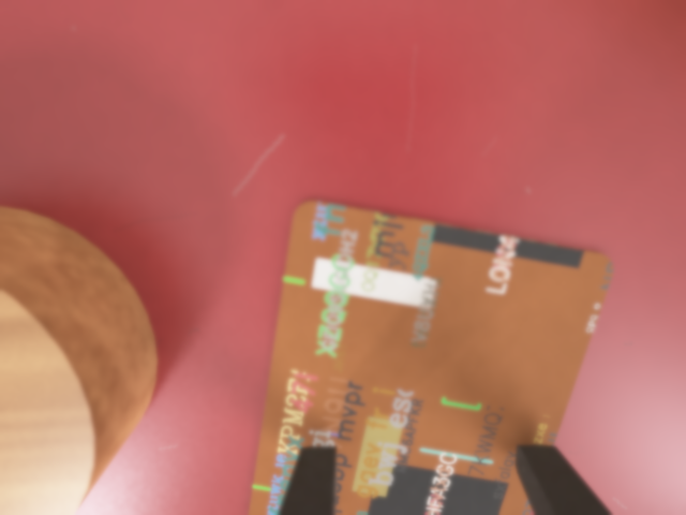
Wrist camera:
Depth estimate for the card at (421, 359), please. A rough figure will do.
9 centimetres

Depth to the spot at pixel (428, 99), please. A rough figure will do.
8 centimetres

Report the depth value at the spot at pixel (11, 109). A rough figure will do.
8 centimetres

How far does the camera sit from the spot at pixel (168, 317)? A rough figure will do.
9 centimetres

